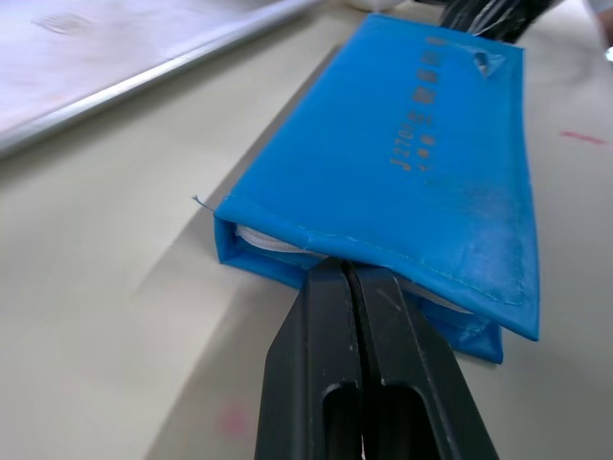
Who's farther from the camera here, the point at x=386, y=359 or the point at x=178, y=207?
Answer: point at x=178, y=207
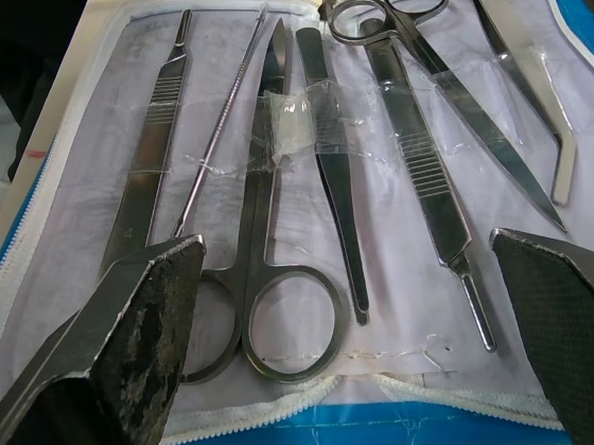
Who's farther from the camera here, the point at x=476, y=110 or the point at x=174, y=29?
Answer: point at x=174, y=29
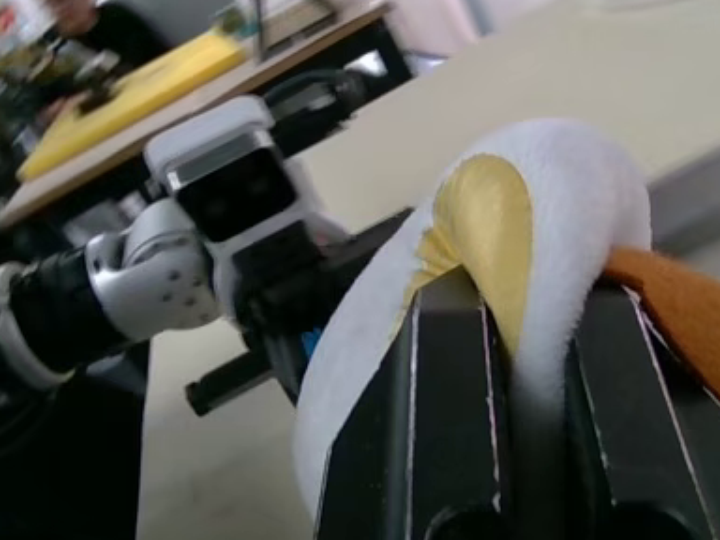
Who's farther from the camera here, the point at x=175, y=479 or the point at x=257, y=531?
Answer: point at x=175, y=479
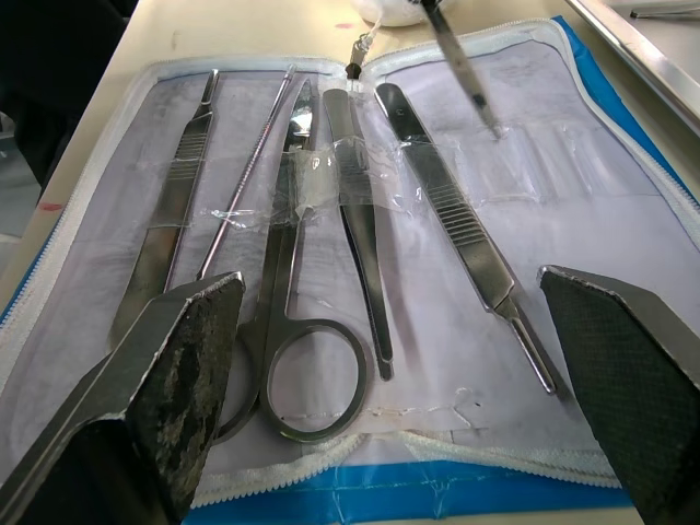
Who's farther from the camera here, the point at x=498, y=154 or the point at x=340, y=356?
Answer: point at x=498, y=154
